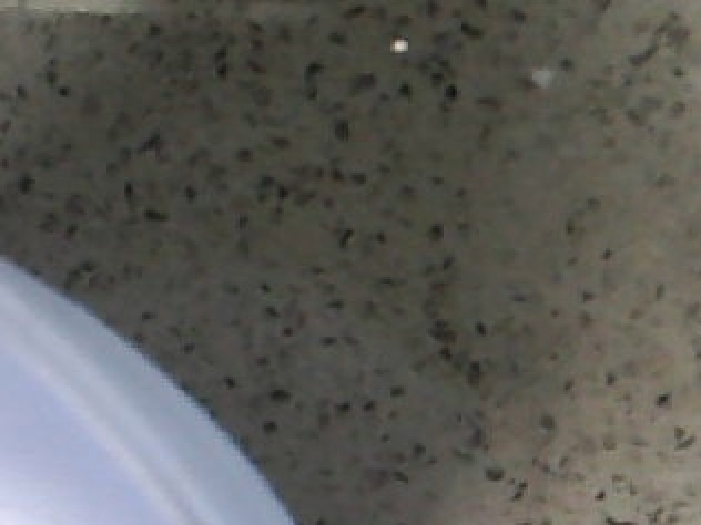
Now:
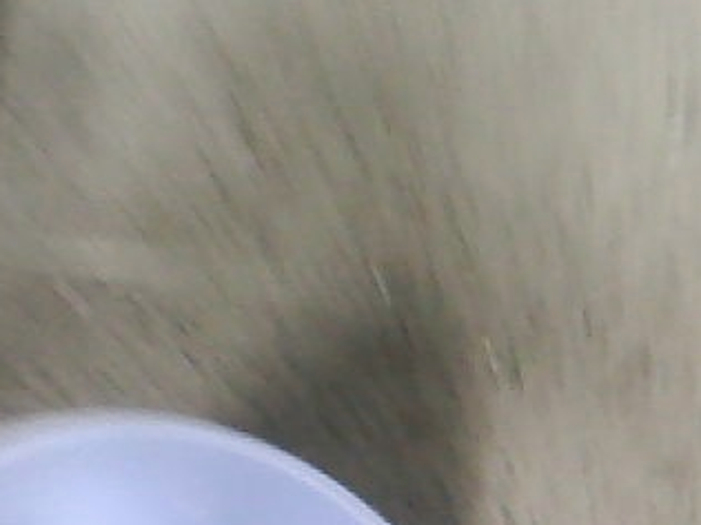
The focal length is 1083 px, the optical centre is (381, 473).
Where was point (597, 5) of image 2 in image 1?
out of view
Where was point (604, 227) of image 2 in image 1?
out of view
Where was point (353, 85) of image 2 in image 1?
out of view
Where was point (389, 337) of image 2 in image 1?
[214, 19]
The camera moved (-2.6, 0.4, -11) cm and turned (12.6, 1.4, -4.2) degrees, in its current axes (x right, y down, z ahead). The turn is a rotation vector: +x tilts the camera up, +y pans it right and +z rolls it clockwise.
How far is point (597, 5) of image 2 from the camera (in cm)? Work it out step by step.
In image 1: out of view, so can't triangulate
Estimated depth ≈ 28.1 cm
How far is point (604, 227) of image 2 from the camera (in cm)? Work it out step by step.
In image 1: out of view, so can't triangulate
Estimated depth ≈ 27.3 cm
